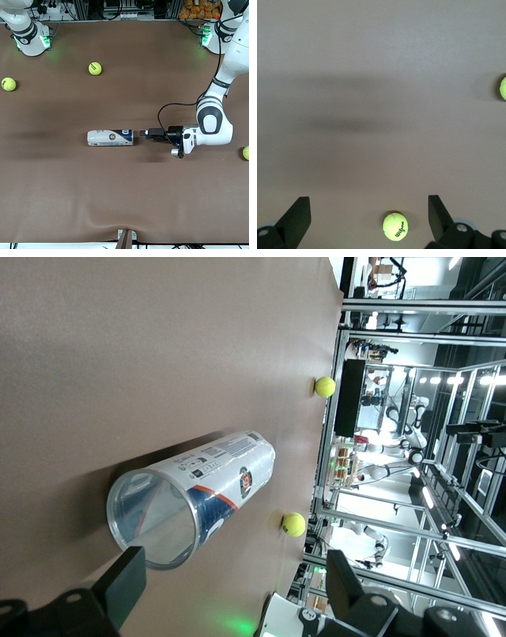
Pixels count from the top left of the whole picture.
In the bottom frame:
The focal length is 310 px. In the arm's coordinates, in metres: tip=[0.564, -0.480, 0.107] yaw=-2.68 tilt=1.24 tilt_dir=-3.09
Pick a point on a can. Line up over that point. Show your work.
Can: at (198, 494)
Where the gripper would land: (78, 520)
Error right in the picture ≈ 0.049 m
Error up in the picture ≈ 0.004 m
Picture right, in the arm's axes = (cos(yaw), sin(yaw)) = (cos(-2.68), sin(-2.68)) = (-0.895, -0.445)
Picture up, in the arm's axes = (-sin(yaw), cos(yaw)) = (0.445, -0.895)
Move = error right × picture right + error up × picture up = 0.049 × (-0.895, -0.445) + 0.004 × (0.445, -0.895) = (-0.042, -0.025) m
Goal = tip + move = (0.564, -0.480) + (-0.042, -0.025) = (0.522, -0.505) m
Length of the move = √((-0.042)² + (-0.025)²) = 0.049 m
Lined up already (within 0.02 m)? 0.049 ≥ 0.02, so no
